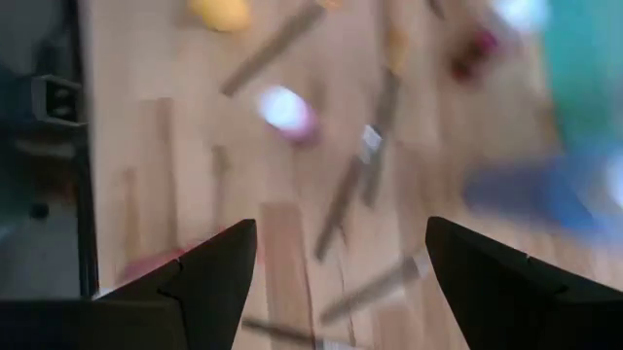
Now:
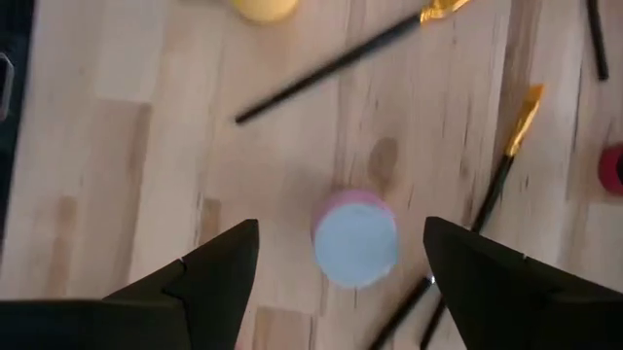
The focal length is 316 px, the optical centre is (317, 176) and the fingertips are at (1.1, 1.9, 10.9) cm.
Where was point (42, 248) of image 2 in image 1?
[120, 203]
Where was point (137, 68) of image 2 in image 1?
[158, 75]
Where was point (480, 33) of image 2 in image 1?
[362, 9]
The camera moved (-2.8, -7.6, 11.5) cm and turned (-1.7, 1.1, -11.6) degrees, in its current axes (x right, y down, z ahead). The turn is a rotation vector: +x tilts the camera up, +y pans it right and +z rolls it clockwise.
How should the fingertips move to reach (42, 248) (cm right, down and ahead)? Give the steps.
Match in image 1: (120, 203)
Lens distortion: small
Without the rotation = (120, 203) rotated by (1.7, -1.1, 11.6) degrees = (111, 153)
Shift in y = 153 − 248 = -95 px
Pixels from centre = 153 − 176 = -23 px
Depth = (focal length × move down − pixels from centre × move ahead) / shift = (316 × (-7.6) − (-23) × 11.5) / (-95) = (-2401.6 − (-264.5)) / (-95) = -2137.1 / (-95) = 22.5 cm
Right of the camera ≈ -19.9 cm
Down from the camera ≈ 5.2 cm
Offset = (right, down, depth) − fingertips = (-19.9, 5.2, 22.5) − (1.1, 1.9, 10.9) = (-21.0, 3.3, 11.6) cm
Between the fingers? no
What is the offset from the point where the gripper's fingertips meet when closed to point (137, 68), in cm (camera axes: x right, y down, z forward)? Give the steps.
Match in image 1: (158, 75)
Lens distortion: small
Without the rotation = (158, 75) rotated by (1.7, -1.1, 11.6) degrees = (174, 32)
Shift in x = 174 − 137 = 37 px
Pixels from centre = 174 − 317 = -143 px
Depth = (focal length × move right − pixels from centre × move ahead) / shift = (316 × (-2.8) − (-143) × 11.5) / 37 = (-884.8 − (-1644.5)) / 37 = 759.7 / 37 = 20.5 cm
Right of the camera = (x − centre x) × depth / focal length = (137 − 317) × 20.5 / 316 = -11.7 cm
Down from the camera = (y − centre y) × depth / focal length = (68 − 176) × 20.5 / 316 = -7.0 cm
Offset = (right, down, depth) − fingertips = (-11.7, -7.0, 20.5) − (1.1, 1.9, 10.9) = (-12.8, -8.9, 9.6) cm
Between the fingers? no
